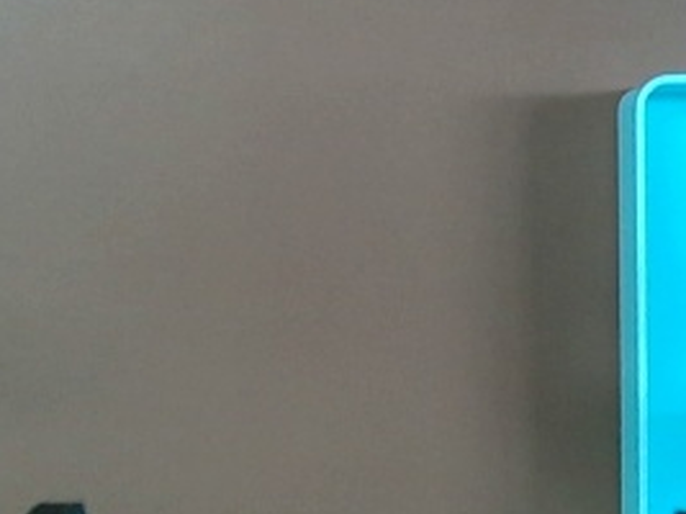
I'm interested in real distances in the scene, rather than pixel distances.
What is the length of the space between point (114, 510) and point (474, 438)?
210mm

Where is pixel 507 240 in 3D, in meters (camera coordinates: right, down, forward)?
(0.092, -0.010, 0.550)

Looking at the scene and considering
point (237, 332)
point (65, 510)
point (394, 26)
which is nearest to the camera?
point (65, 510)

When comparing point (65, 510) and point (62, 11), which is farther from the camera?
point (62, 11)

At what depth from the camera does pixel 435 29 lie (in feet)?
1.75

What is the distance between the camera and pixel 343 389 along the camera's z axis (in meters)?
0.57

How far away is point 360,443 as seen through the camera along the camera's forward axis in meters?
0.58

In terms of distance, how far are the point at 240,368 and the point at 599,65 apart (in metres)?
0.26

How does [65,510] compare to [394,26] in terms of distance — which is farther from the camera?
[394,26]

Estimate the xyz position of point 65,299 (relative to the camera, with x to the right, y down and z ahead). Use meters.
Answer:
(-0.154, 0.022, 0.581)

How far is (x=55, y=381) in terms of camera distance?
23.24 inches

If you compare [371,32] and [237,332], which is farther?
[237,332]

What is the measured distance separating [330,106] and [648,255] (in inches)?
7.66

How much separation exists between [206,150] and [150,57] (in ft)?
0.19

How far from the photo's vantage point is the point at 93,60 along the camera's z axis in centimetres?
55.5

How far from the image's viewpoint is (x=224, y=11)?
0.54 m

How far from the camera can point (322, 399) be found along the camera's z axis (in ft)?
1.89

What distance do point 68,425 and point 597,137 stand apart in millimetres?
340

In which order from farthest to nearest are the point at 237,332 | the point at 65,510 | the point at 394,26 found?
the point at 237,332, the point at 394,26, the point at 65,510

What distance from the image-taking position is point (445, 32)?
53.3cm

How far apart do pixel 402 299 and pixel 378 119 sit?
10.1 cm

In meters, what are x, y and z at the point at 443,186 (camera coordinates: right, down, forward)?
(0.056, -0.039, 0.548)

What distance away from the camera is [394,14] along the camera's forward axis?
0.53 meters
